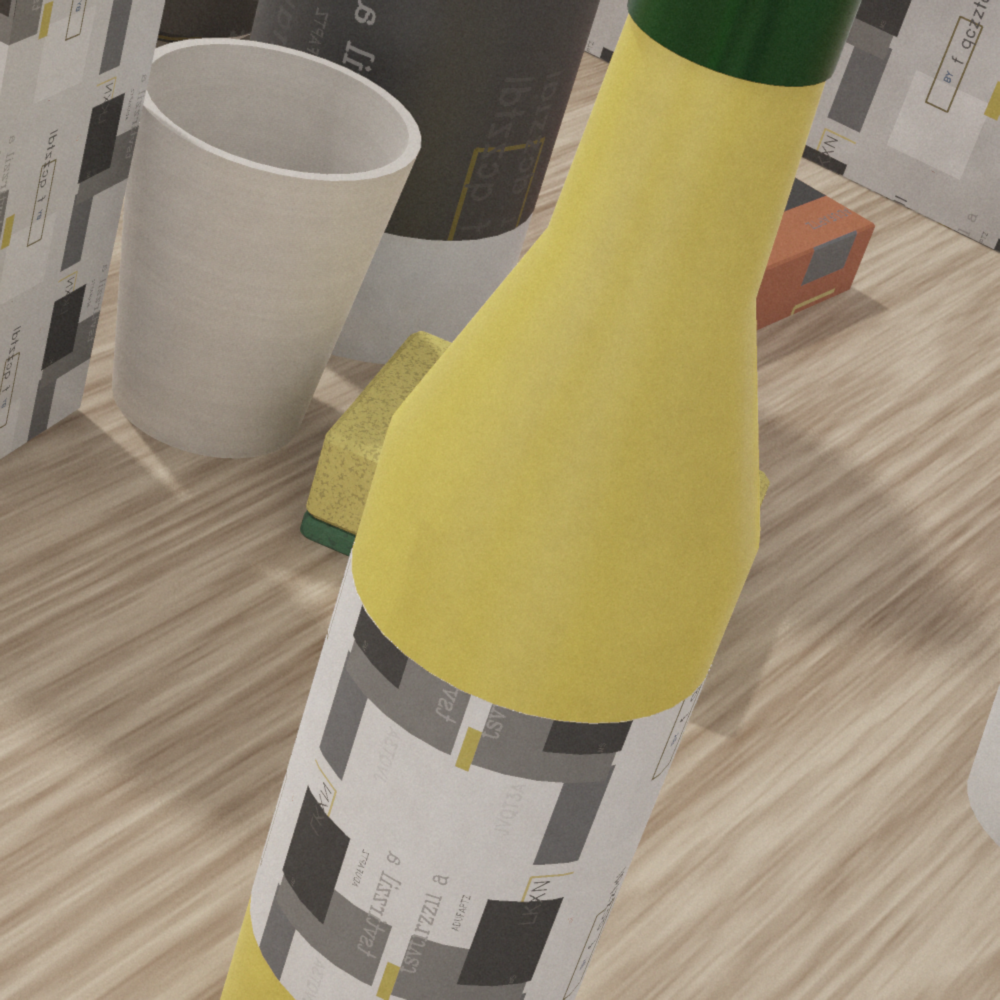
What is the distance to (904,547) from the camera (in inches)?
25.67

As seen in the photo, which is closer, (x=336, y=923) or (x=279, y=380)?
(x=336, y=923)

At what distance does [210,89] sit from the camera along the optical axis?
59.6cm

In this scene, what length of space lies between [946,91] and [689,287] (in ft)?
1.685

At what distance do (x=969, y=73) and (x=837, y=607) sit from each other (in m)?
0.269

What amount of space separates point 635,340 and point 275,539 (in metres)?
0.253

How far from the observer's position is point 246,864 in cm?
48.1

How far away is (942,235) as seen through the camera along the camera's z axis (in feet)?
2.726

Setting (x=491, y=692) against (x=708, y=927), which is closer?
(x=491, y=692)

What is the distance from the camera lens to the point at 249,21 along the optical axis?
0.793 metres

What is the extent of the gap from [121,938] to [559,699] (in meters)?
0.140

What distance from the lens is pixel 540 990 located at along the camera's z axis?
1.297 feet

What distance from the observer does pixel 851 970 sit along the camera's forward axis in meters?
0.505

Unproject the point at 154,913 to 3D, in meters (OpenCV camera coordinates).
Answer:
(-0.067, 0.080, 0.463)

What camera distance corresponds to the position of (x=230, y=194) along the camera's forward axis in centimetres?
54.7

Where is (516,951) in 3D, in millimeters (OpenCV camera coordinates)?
(3, 73, 385)

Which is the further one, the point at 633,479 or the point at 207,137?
the point at 207,137
